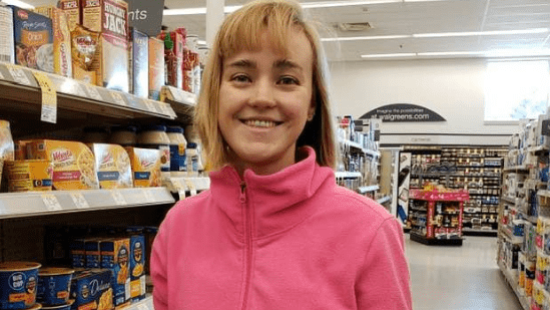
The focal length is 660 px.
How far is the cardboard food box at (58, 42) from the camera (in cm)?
188.6
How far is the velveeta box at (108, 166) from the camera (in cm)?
215.8
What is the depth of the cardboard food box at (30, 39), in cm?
180.4
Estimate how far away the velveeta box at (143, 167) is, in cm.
236.7
